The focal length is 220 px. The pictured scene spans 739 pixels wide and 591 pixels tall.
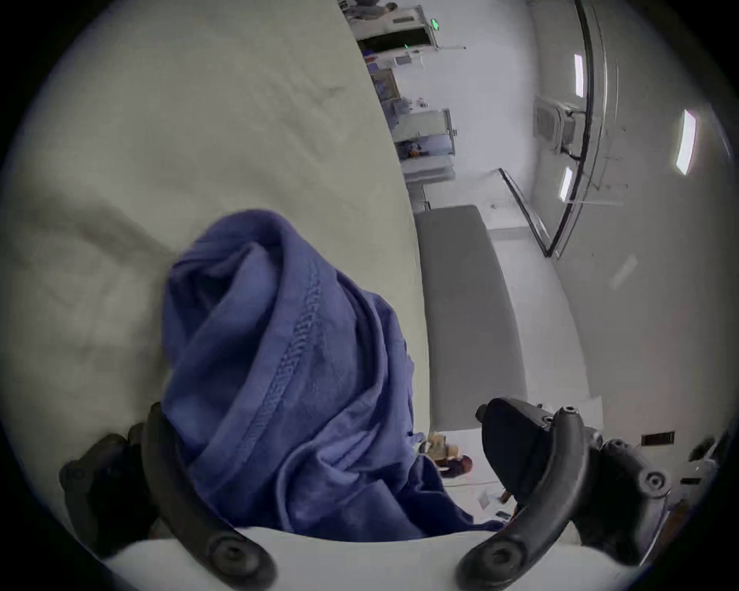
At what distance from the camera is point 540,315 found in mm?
5722

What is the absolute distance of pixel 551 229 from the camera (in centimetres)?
600.1

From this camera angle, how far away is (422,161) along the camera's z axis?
626.3cm

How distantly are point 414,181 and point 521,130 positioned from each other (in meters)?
4.412

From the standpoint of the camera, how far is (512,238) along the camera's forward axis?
7547 mm

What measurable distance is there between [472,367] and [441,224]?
0.973m

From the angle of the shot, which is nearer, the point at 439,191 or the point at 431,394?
the point at 431,394

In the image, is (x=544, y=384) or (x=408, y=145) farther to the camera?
(x=408, y=145)

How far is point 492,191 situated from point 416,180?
141.56 inches

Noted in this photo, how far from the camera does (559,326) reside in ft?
17.472

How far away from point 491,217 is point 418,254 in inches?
329.89

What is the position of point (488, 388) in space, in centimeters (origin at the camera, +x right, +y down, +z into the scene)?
(55.3, 43.0, 86.7)

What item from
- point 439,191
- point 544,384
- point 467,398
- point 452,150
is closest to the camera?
point 467,398

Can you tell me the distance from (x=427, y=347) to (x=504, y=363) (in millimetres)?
395

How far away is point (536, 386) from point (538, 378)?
10.88 inches

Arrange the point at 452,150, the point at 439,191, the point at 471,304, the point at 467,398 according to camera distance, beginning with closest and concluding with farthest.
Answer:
the point at 467,398 → the point at 471,304 → the point at 452,150 → the point at 439,191

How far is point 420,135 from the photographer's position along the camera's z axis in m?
5.738

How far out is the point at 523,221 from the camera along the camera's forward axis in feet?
23.187

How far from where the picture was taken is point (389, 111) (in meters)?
4.533

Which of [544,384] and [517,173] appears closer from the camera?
[544,384]

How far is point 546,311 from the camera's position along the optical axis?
5.692 meters

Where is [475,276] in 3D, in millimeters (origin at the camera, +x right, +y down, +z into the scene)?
(610, -118, 1158)

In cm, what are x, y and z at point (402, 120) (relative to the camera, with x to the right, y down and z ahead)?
(101.6, -551.3, 535.5)
